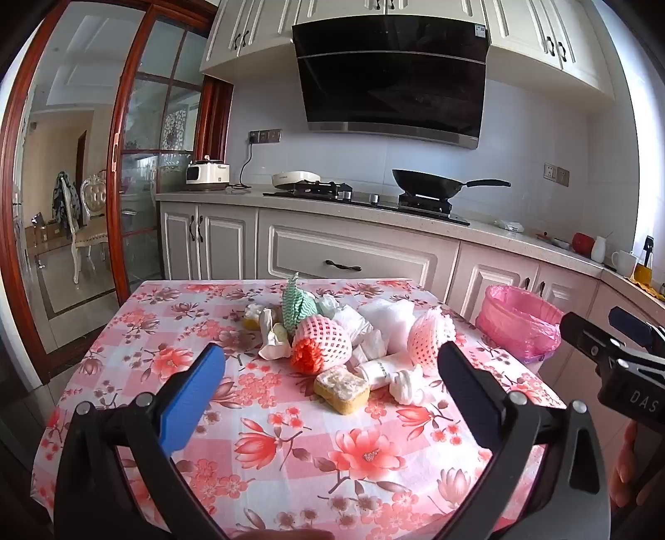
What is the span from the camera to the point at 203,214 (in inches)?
42.63

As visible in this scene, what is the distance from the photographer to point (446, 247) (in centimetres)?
73.7

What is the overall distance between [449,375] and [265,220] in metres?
0.947

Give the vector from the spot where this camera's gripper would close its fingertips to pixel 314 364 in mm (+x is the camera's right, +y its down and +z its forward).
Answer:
(-23, 89, 201)

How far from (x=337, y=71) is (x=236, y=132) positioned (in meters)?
0.911

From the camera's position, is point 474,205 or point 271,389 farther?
point 474,205

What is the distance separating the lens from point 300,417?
0.920ft

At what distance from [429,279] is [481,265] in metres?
0.182

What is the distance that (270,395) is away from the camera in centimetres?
30.8

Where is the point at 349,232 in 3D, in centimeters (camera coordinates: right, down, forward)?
(6.1, -13.6, 84.5)

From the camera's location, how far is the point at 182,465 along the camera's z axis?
17.9 cm

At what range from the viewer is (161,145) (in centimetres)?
123.4

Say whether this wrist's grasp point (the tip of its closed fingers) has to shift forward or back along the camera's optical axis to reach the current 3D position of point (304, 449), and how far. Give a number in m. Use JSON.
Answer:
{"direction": "forward", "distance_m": 0.105}

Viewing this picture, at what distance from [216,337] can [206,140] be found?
1.684m

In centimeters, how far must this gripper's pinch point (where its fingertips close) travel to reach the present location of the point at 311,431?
20.2

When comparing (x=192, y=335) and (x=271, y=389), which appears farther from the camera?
(x=192, y=335)

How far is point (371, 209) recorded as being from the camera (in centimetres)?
77.1

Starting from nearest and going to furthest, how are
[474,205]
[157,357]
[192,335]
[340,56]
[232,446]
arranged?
[232,446]
[157,357]
[192,335]
[340,56]
[474,205]

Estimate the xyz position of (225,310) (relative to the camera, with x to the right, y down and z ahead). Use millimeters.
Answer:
(-223, 78, 502)

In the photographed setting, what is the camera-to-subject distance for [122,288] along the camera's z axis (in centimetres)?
117.3

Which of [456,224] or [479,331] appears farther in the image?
[456,224]

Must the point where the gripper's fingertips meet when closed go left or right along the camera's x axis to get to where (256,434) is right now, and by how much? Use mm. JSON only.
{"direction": "left", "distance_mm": 86}

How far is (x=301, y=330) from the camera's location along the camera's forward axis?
35.6 cm

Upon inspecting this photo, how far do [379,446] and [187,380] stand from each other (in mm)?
258

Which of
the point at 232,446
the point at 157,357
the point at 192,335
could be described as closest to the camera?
the point at 232,446

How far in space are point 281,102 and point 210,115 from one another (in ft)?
1.865

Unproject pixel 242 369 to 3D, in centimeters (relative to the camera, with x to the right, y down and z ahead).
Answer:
(-13.2, 14.4, 34.8)
